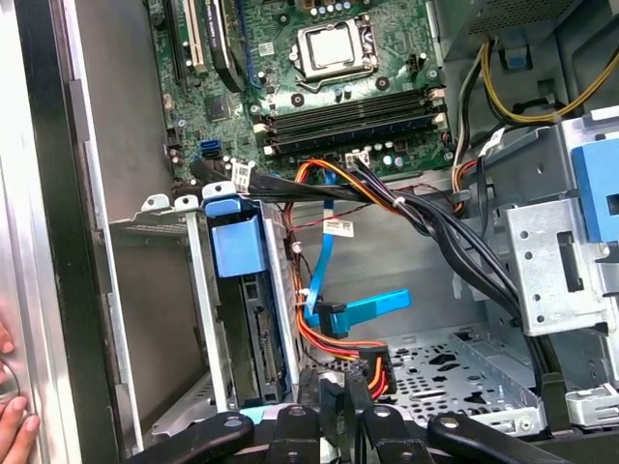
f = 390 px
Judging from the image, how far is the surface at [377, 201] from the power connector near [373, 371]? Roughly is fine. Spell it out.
thirteen centimetres
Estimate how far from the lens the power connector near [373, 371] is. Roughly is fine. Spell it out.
nineteen centimetres
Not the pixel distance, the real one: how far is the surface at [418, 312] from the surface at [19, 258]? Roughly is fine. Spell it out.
thirty-eight centimetres
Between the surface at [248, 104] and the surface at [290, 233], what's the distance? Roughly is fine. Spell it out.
fourteen centimetres
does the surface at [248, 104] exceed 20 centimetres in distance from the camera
yes
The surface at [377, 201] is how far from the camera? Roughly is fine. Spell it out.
twenty-eight centimetres
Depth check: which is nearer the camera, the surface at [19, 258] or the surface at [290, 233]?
the surface at [290, 233]
